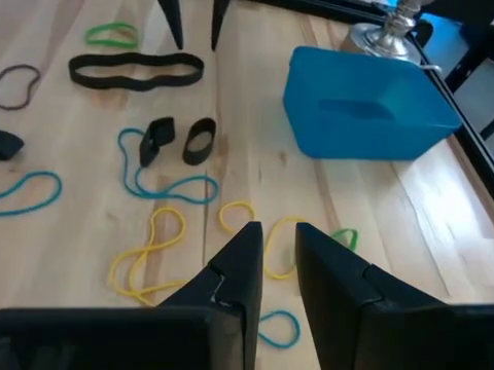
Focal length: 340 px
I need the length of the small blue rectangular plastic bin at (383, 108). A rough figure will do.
Around 20 centimetres long.
